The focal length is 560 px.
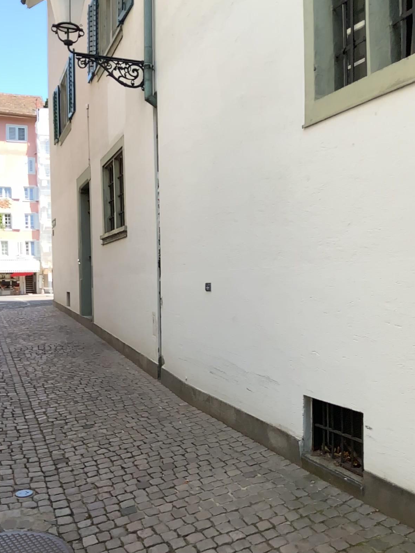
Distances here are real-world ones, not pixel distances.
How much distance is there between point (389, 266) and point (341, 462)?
1371 millimetres

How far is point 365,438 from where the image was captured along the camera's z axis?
325 centimetres

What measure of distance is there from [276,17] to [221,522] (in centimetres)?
345

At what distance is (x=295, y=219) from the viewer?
155 inches

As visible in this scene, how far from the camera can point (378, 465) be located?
10.3 ft

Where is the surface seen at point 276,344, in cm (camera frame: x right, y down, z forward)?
(52, 51, 417)

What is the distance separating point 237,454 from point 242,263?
1534 millimetres

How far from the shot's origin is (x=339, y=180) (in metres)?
3.49

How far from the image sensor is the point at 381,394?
314 centimetres

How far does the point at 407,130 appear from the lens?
2976 mm

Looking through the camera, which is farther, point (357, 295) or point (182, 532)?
point (357, 295)

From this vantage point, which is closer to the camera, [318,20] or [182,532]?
[182,532]

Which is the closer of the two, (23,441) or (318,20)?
(318,20)

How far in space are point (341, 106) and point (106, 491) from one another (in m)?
2.91

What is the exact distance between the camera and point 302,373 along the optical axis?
12.7 ft

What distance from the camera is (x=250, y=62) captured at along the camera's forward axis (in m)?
4.49

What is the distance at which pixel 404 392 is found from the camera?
298cm

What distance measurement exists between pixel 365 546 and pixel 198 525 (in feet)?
3.06

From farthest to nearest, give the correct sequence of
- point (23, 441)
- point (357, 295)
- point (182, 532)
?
1. point (23, 441)
2. point (357, 295)
3. point (182, 532)

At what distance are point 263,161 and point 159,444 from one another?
238 centimetres

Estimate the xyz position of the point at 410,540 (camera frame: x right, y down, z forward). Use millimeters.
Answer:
(1033, 1348, 2778)

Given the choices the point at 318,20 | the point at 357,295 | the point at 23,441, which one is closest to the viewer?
the point at 357,295

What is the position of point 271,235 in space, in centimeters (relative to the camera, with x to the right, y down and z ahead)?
(49, -31, 422)
